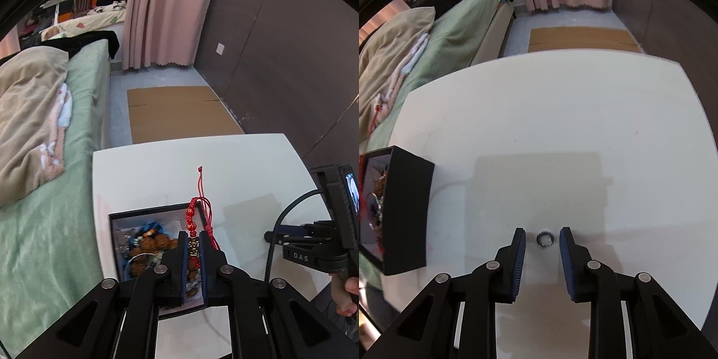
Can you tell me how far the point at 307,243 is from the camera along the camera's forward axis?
14.0cm

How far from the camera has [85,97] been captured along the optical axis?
0.384 meters

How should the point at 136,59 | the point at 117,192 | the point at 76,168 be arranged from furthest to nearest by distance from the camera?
the point at 136,59, the point at 76,168, the point at 117,192

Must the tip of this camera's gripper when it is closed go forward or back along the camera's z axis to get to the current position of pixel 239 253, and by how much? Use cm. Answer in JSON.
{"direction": "forward", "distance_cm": 8.9}

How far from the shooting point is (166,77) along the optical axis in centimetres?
130.9

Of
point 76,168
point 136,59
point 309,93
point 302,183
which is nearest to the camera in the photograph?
point 76,168

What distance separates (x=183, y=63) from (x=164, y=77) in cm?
28.4

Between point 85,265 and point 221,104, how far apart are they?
1278 millimetres

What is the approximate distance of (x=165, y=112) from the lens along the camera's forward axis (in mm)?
1042

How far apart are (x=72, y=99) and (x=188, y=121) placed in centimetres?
74.9

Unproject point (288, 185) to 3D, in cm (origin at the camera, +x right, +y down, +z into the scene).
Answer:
(21.7, 0.8, 29.1)

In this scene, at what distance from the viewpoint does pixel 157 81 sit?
1262 millimetres

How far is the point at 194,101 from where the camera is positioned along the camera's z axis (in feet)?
3.761

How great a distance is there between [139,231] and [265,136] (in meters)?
0.343

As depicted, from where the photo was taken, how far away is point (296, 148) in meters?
0.661

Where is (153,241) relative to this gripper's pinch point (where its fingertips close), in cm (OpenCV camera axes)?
(-3.9, 2.5, 5.4)

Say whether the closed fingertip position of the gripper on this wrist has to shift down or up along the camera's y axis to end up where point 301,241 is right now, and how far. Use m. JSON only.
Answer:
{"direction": "down", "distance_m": 0.027}

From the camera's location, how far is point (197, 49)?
4.343ft

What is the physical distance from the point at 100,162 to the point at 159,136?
2.272 feet

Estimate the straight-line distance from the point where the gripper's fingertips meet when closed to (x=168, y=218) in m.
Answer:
0.075

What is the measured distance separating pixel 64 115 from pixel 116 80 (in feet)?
3.895

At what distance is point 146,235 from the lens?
0.187 metres

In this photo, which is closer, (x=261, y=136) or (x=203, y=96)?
(x=261, y=136)

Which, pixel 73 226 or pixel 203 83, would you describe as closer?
pixel 73 226

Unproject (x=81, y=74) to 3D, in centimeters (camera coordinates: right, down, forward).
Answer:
(-36.1, -38.4, 45.2)

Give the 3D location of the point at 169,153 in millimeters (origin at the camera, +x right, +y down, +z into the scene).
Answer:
(-17, -45, 291)

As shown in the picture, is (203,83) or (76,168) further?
(203,83)
